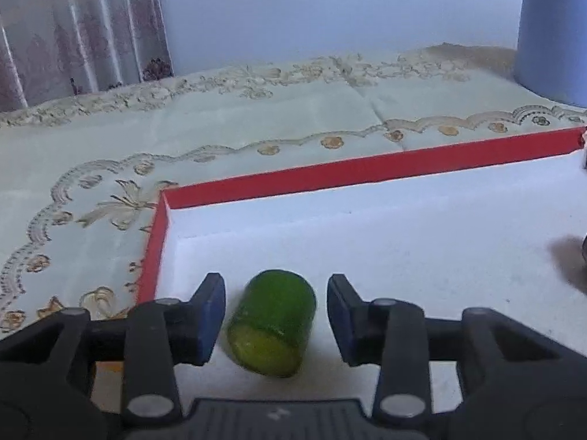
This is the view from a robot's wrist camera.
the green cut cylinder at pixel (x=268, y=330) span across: 3 cm
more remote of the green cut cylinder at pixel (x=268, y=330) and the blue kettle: the blue kettle
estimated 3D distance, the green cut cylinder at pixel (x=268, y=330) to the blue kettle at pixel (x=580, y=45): 44 cm
